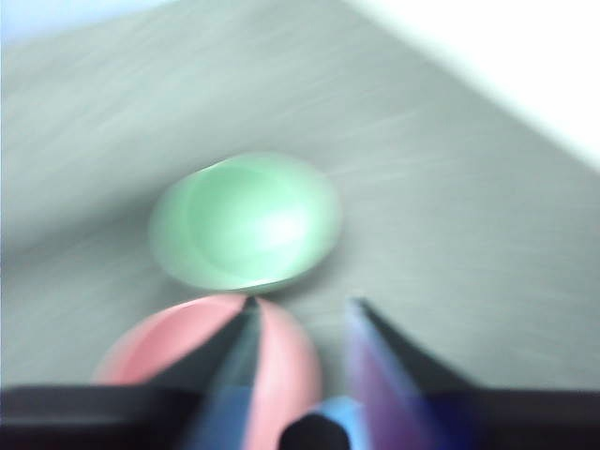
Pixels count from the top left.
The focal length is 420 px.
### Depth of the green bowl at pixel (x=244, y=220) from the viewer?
45.5 centimetres

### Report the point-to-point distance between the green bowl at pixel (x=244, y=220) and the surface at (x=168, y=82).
26.5 centimetres

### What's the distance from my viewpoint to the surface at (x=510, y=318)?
45.2 centimetres

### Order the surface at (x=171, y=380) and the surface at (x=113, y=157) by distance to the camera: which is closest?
The surface at (x=171, y=380)

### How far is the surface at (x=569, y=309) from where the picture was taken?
46.8 centimetres

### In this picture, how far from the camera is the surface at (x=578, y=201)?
56.6 centimetres

